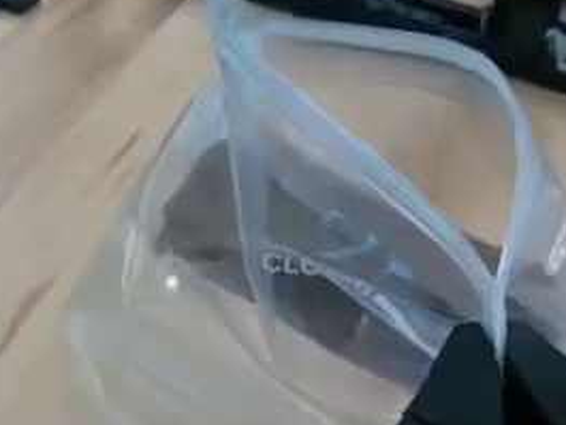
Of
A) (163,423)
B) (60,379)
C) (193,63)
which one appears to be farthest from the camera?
(193,63)

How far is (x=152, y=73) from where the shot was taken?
0.48 meters

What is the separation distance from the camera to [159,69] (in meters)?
0.49

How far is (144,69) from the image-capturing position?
48.7 cm

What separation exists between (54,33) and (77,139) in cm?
11.6

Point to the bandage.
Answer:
[291, 282]

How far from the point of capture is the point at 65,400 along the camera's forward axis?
301 millimetres

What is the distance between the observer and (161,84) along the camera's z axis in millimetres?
477

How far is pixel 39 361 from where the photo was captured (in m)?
0.31

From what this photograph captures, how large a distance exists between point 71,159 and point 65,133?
0.89 inches

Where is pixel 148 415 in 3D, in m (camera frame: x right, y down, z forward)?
(-0.050, 0.079, 0.280)

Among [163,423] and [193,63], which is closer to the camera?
[163,423]

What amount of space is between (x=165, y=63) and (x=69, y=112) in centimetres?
8.2

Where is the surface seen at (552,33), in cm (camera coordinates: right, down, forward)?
(21.9, -14.8, 54.0)

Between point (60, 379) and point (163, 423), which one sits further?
point (60, 379)

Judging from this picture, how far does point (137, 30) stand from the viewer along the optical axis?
52.1 cm

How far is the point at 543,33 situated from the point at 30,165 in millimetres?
382

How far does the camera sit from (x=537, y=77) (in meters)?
0.54
